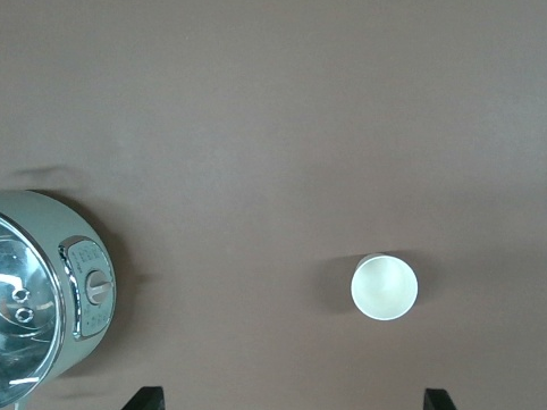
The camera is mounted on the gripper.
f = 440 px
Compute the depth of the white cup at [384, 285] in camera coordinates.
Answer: About 588 mm
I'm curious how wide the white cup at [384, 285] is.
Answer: About 85 mm
